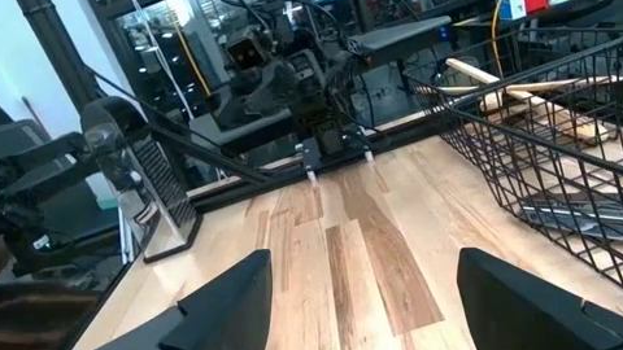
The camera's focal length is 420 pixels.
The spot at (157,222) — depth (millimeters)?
645 millimeters
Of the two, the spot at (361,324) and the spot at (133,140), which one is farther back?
the spot at (133,140)
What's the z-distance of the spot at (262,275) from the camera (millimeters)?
92 millimeters
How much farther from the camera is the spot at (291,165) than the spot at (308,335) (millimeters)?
434 millimeters
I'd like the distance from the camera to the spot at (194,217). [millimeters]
727 millimeters
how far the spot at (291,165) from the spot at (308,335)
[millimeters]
464 millimeters
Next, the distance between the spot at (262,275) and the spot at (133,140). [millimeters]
592 millimeters
